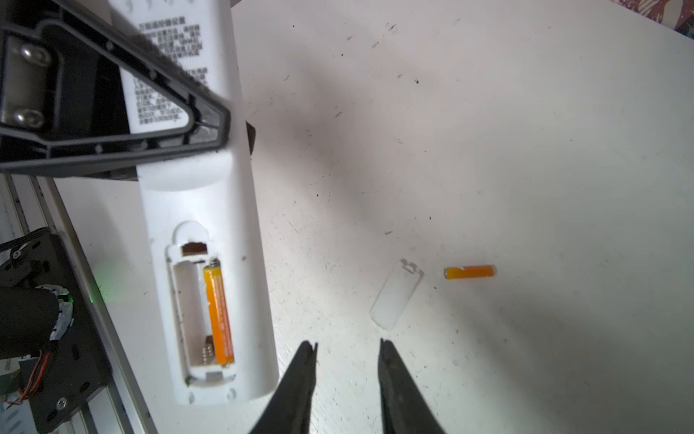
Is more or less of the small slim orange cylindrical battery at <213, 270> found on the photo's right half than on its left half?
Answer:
Less.
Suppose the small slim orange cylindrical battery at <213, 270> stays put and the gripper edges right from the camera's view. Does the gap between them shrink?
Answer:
No.
